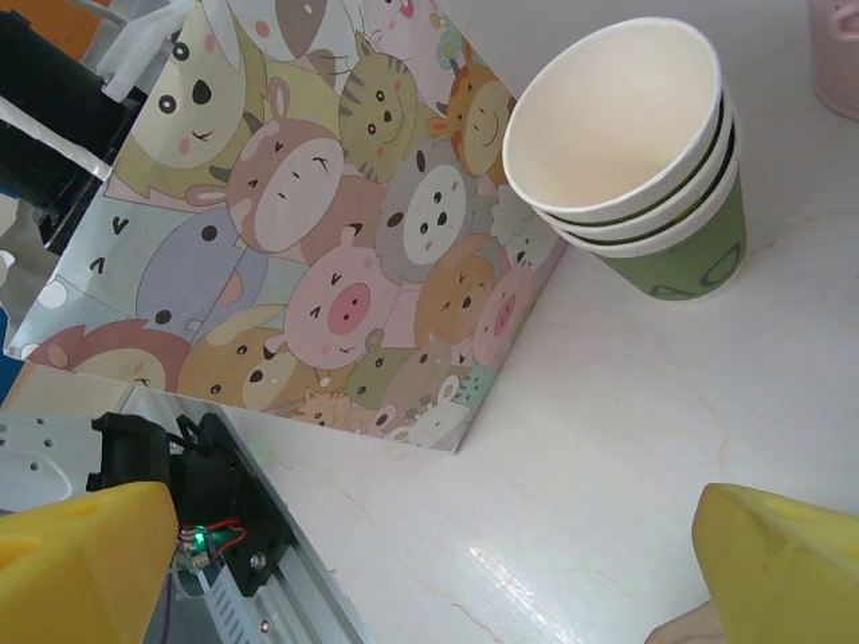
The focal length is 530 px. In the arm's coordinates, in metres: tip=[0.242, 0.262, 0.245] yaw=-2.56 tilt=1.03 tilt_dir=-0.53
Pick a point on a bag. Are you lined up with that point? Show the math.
Bag: pixel (337, 254)
Spot straight below the gripper: (703, 538)
Error right in the picture: about -0.096 m
Error up in the picture: about 0.113 m
Picture right, in the arm's axes = (cos(yaw), sin(yaw)) = (cos(-2.56), sin(-2.56)) = (-0.836, -0.549)
Picture up, in the arm's axes = (-sin(yaw), cos(yaw)) = (0.549, -0.836)
Move = error right * picture right + error up * picture up = -0.096 * (-0.836, -0.549) + 0.113 * (0.549, -0.836) = (0.142, -0.042) m
New position = tip + move = (0.242, 0.262) + (0.142, -0.042) = (0.384, 0.220) m
Length of the move = sqrt(0.142^2 + (-0.042)^2) = 0.148 m
Lined up (within 0.02 m)? 0.148 >= 0.02, so no
